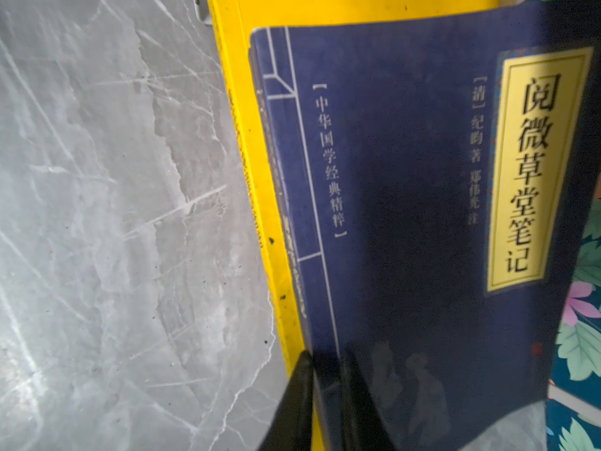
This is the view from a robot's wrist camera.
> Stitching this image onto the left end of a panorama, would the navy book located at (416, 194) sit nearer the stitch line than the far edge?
yes
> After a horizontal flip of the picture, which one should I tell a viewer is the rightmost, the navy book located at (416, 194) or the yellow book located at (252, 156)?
the yellow book
